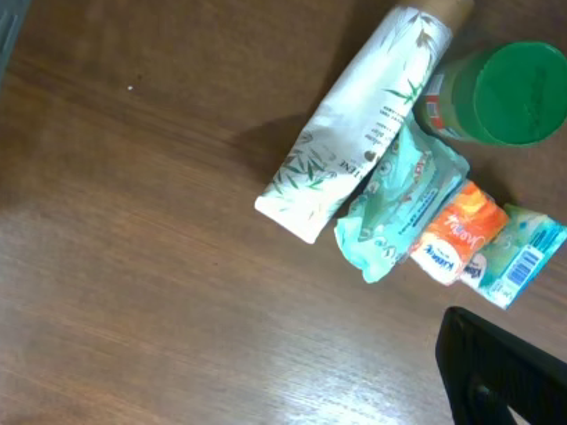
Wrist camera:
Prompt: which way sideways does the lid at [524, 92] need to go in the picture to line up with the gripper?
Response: left

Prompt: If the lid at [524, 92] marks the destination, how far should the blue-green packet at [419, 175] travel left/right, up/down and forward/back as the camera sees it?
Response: 45 mm to the right, then 52 mm up, then 49 mm back

